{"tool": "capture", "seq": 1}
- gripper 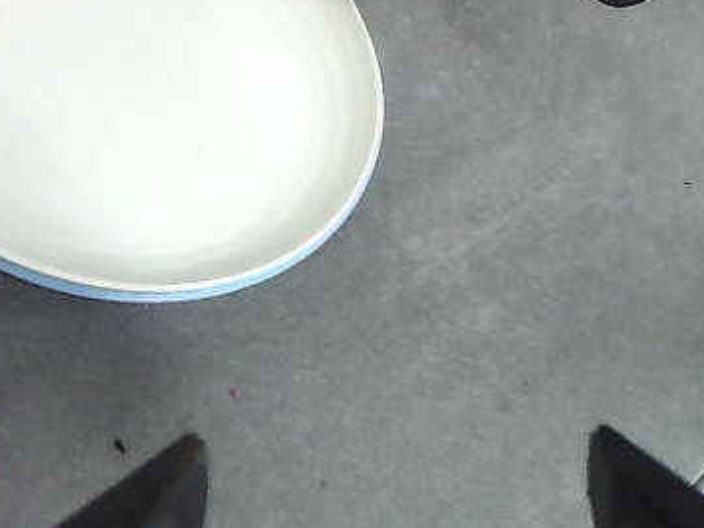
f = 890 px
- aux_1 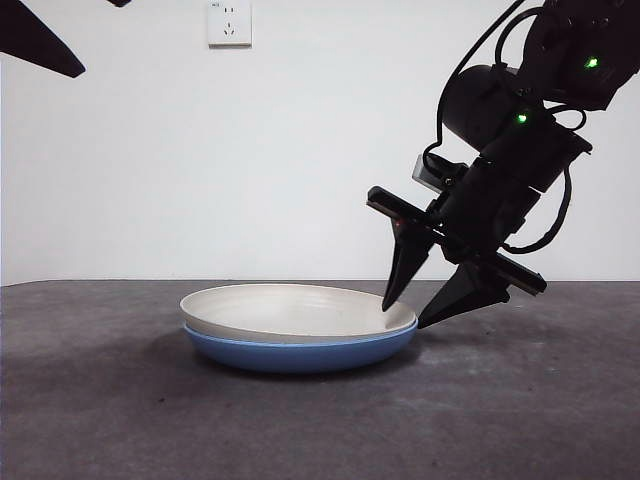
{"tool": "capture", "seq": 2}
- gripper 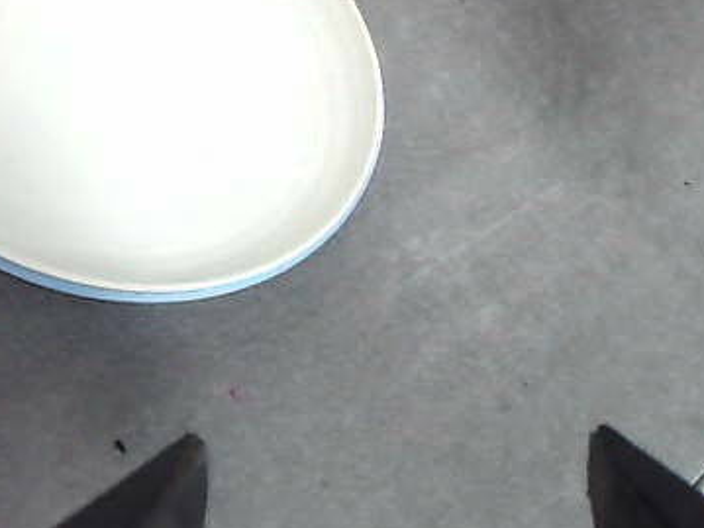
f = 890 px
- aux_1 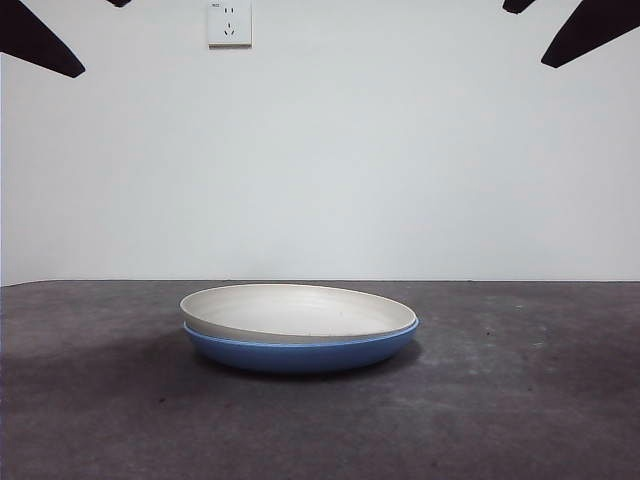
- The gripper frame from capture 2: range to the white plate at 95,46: 362 millimeters
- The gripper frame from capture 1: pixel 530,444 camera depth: 376 millimeters
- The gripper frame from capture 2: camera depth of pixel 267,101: 383 millimeters
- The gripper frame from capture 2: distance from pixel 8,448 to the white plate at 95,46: 160 millimeters
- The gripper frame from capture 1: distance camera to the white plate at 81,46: 351 millimeters
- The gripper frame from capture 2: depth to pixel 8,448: 302 millimeters
